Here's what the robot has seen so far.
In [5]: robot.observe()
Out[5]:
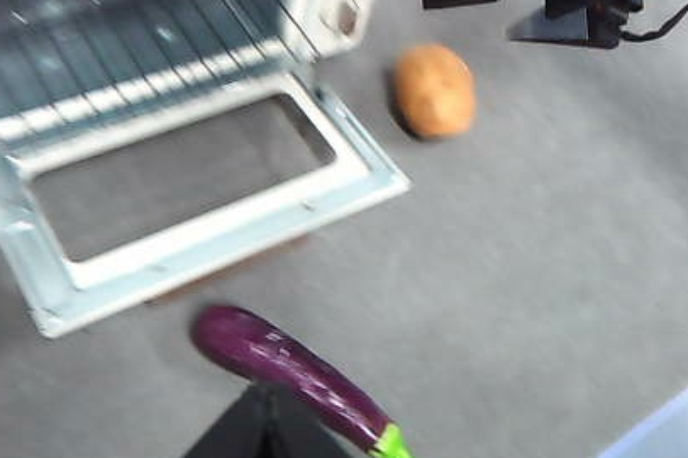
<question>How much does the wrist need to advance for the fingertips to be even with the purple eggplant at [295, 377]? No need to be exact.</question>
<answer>333 millimetres</answer>
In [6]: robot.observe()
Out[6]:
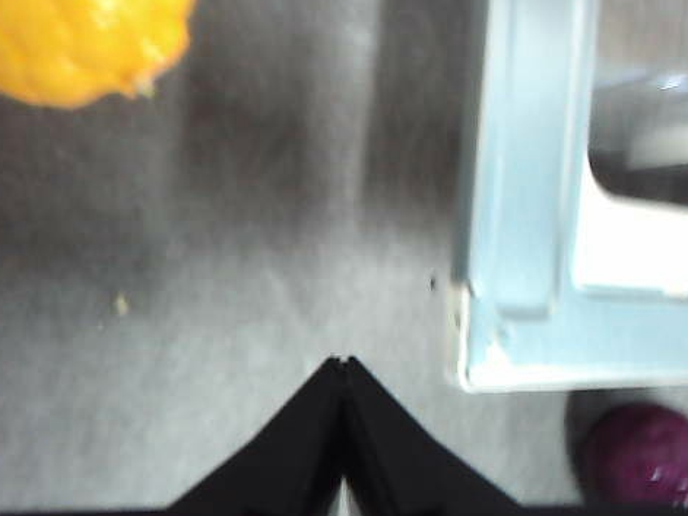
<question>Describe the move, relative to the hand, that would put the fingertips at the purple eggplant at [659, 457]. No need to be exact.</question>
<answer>92 millimetres to the right; 55 millimetres down; 56 millimetres forward</answer>
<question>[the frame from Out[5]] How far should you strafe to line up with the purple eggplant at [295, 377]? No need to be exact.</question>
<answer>19 millimetres to the right</answer>
